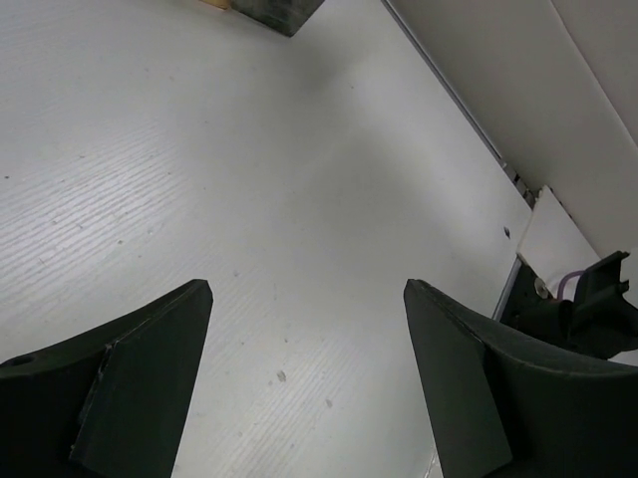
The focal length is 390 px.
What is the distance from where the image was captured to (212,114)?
32.7 cm

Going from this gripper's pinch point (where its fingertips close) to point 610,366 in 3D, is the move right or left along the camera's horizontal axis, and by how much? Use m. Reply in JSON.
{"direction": "right", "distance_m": 0.050}

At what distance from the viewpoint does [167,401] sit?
10.9 centimetres

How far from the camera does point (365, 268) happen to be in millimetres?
369

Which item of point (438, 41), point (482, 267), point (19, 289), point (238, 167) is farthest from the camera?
point (438, 41)

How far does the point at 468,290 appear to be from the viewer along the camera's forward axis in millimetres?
447

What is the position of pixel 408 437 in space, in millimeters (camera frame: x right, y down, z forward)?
(75, 167, 335)

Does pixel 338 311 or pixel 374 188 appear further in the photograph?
pixel 374 188

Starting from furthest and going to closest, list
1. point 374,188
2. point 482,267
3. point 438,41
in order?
point 438,41 > point 482,267 > point 374,188

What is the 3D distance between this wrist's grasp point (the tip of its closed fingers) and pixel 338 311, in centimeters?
19.2

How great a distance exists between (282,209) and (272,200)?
1.2 centimetres

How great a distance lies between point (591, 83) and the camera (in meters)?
0.521

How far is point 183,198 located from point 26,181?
95mm

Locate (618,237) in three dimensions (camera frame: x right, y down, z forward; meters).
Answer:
(0.480, -0.012, 0.624)

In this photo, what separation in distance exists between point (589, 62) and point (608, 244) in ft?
0.983

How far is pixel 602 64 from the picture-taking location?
1.650ft

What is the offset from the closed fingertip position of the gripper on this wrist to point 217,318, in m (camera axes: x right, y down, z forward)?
(-0.068, 0.036, 0.127)

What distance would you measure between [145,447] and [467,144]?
1.818ft

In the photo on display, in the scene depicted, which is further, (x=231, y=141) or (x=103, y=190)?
(x=231, y=141)

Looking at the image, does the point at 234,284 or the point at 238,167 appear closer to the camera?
the point at 234,284

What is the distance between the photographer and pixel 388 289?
1.238ft

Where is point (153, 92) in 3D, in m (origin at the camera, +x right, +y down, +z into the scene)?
(-0.132, -0.119, 0.302)

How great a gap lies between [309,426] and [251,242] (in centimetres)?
14.7

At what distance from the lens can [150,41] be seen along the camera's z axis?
31.5cm

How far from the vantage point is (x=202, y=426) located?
0.249 meters

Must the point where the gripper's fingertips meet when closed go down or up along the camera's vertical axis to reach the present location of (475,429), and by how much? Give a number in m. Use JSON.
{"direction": "down", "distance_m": 0.023}

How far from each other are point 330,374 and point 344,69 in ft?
1.100
